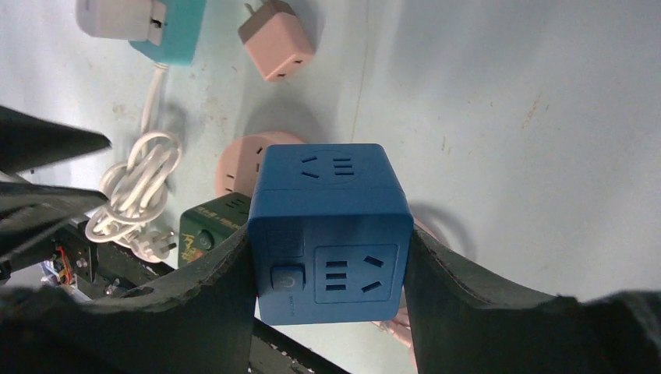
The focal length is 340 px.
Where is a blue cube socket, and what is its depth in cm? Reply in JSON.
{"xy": [331, 218], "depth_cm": 11.4}
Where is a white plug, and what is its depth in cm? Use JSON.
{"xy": [127, 19], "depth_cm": 26.1}
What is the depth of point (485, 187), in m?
0.23
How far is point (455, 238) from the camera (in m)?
0.24
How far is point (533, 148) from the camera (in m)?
0.21
